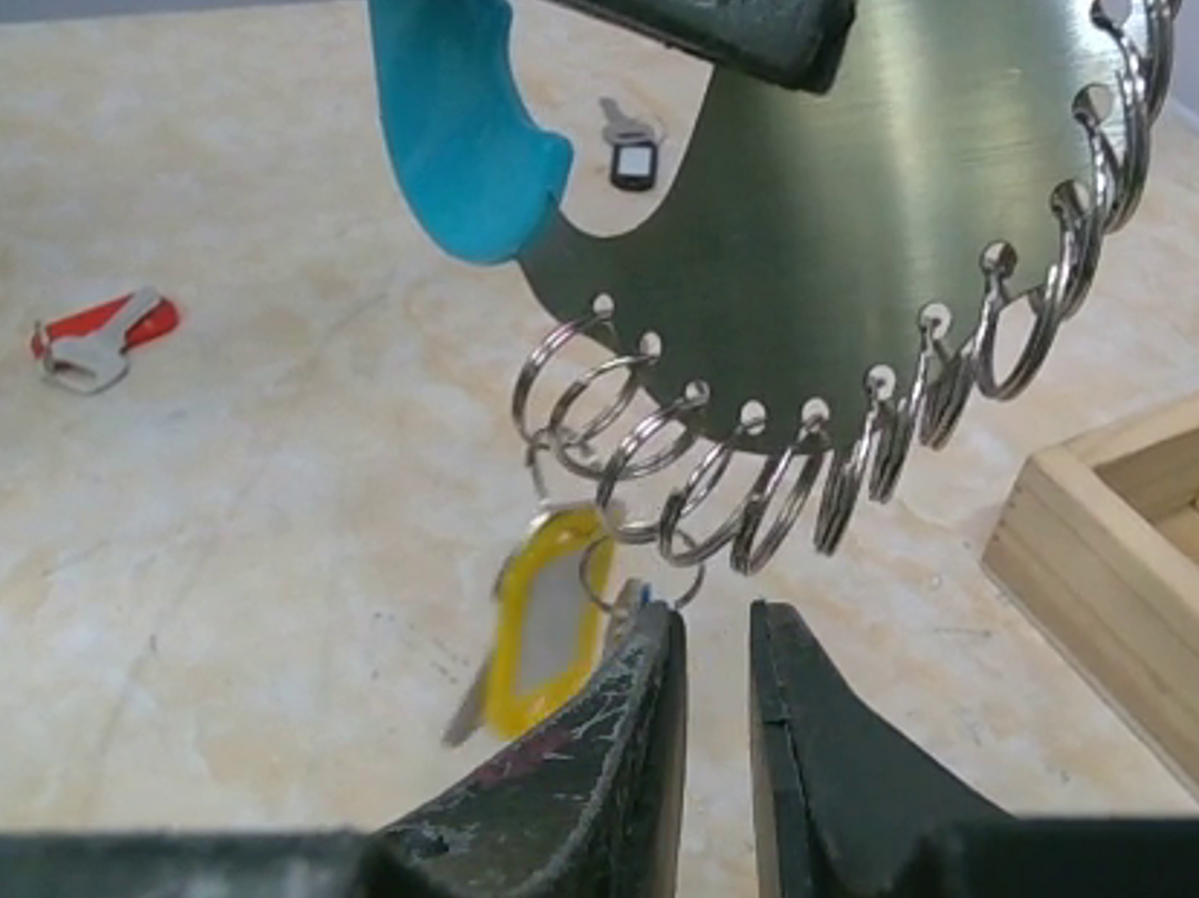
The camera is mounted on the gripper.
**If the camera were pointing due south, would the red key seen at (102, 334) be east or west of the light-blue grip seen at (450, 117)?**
east

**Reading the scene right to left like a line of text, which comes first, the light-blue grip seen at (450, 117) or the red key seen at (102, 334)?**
the light-blue grip

